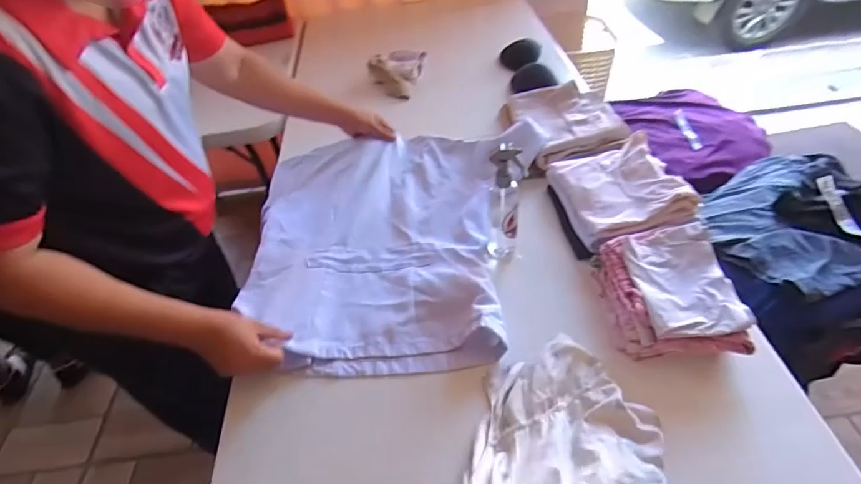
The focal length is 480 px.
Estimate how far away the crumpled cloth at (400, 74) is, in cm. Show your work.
Edge pixels: (367, 66), (423, 66)
Actual size ≈ 15.1 cm
Size in pixels = 423 − 367 = 56 px
Depth = focal length × actual size ÷ size in pixels = 480 × 15.1 ÷ 56 = 129.4 cm
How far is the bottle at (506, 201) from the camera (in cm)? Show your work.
Edge pixels: (506, 142), (504, 259)
Actual size ≈ 18.4 cm
Size in pixels = √((506 − 504)² + (259 − 142)²) = 117 px
Depth = focal length × actual size ÷ size in pixels = 480 × 18.4 ÷ 117 = 75.5 cm
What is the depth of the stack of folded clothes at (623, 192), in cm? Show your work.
Edge pixels: (563, 229), (688, 182)
Actual size ≈ 23.1 cm
Size in pixels = √((688 − 563)² + (229 − 182)²) = 134 px
Depth = focal length × actual size ÷ size in pixels = 480 × 23.1 ÷ 134 = 82.7 cm
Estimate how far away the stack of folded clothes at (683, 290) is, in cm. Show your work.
Edge pixels: (606, 307), (748, 307)
Actual size ≈ 20.0 cm
Size in pixels = 748 − 606 = 142 px
Depth = focal length × actual size ÷ size in pixels = 480 × 20.0 ÷ 142 = 67.6 cm
